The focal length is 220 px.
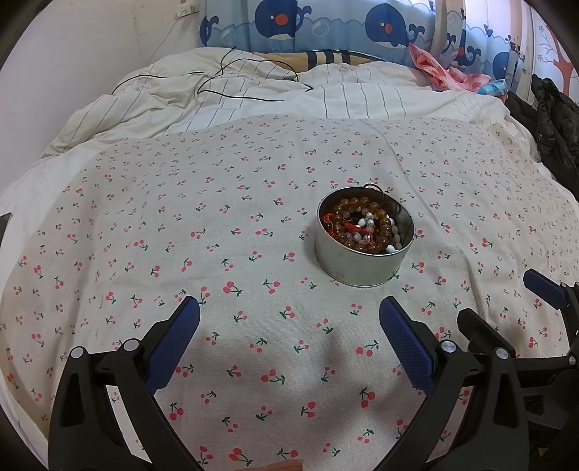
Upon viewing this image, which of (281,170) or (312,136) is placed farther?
(312,136)

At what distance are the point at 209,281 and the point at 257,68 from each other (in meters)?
0.803

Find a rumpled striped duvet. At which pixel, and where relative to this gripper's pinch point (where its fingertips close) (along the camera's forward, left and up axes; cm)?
[254,91], offset (42.9, 9.8, 46.5)

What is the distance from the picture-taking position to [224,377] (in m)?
0.151

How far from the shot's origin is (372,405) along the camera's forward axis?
126 mm

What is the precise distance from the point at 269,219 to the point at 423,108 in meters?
0.562

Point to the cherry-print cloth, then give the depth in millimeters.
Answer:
[181, 236], 240 millimeters

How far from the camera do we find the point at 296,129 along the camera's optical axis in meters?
0.403

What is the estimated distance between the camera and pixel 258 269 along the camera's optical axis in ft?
0.689

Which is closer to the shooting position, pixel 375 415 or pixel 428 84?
pixel 375 415

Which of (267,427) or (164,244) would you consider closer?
(267,427)

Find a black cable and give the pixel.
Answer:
[228,95]

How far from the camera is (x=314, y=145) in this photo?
0.359 meters

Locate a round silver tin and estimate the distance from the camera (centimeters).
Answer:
(361, 266), 18.0 centimeters

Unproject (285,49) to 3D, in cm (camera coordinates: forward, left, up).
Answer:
(69.4, 0.9, 77.9)

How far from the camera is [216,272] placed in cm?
20.8

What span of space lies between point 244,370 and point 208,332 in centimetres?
4.6

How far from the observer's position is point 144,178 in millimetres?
346

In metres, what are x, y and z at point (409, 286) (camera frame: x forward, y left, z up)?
(0.186, -0.115, -0.047)

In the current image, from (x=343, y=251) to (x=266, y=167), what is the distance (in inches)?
7.66

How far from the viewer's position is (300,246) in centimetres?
23.1
